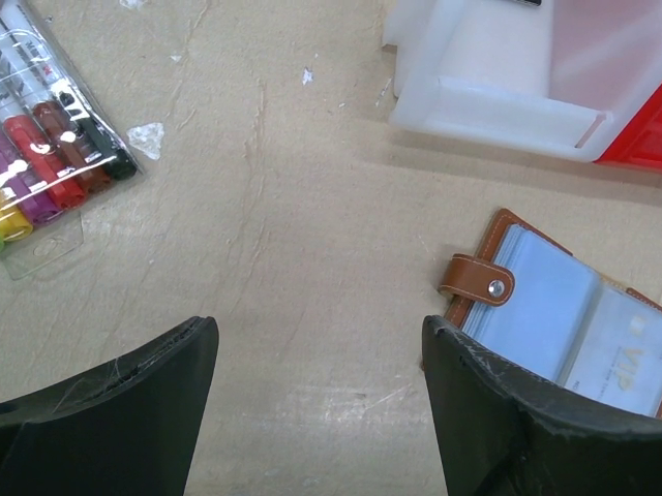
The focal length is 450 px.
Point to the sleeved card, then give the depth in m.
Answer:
(624, 357), 0.258 m

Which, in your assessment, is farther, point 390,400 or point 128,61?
point 390,400

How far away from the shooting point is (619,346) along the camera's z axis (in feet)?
0.85

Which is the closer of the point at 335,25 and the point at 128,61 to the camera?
the point at 128,61

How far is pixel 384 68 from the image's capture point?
24.1 cm

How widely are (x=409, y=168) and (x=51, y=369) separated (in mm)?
198

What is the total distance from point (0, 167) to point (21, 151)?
0.40 inches

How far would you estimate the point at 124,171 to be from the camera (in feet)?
0.65

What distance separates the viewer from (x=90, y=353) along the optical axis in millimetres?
201

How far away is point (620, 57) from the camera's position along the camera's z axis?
0.705 ft

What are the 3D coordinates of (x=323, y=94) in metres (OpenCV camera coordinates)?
(-0.004, -0.080, 0.232)

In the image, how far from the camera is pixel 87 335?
0.660 feet

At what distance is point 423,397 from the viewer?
0.24 meters

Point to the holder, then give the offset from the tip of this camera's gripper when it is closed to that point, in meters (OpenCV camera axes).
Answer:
(478,280), offset (0.081, -0.009, 0.082)

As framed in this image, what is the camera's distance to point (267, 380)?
22.1cm

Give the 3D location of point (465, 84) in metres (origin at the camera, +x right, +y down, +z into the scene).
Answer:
(0.062, -0.075, 0.202)

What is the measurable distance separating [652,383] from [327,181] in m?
0.23
